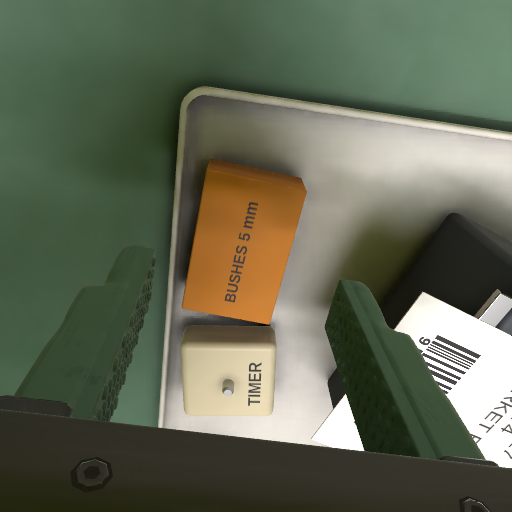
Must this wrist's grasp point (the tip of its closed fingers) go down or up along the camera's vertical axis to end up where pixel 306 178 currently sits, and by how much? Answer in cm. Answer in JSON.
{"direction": "up", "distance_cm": 4.8}

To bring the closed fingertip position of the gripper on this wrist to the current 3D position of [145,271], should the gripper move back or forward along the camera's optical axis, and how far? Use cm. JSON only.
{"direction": "back", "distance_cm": 2.3}

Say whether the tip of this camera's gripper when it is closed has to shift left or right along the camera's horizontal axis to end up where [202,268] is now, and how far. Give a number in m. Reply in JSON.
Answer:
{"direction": "left", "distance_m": 0.021}

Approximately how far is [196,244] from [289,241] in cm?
4.2

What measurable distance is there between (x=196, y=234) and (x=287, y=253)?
42mm

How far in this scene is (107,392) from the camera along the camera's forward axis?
0.088 meters

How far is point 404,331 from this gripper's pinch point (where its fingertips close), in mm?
60

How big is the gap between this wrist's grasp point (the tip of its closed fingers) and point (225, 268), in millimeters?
57

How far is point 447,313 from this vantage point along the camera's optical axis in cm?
15.7

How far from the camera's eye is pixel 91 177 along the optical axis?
0.216 m

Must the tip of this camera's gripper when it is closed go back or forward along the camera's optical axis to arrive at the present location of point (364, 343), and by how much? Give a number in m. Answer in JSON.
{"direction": "back", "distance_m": 0.031}

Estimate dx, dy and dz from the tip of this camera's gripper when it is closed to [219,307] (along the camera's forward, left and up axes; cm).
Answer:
(6.5, 1.4, -1.4)

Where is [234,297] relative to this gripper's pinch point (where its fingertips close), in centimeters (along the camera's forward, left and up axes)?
(6.2, 0.6, -0.8)

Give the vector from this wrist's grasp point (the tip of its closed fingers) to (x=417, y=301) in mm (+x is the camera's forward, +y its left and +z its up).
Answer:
(3, -60, -4)

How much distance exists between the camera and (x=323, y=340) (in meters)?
0.252

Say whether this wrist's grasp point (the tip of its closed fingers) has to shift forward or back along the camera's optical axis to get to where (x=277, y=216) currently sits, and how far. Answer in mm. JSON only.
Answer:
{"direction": "forward", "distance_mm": 46}

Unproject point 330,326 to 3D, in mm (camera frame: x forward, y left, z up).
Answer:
(150, -25, -24)

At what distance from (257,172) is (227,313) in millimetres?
69

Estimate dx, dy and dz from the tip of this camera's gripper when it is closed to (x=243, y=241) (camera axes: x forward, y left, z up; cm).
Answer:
(5.0, 0.2, 1.8)

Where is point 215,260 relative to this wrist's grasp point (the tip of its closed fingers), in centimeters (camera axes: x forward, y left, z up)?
(5.4, 1.5, 0.9)
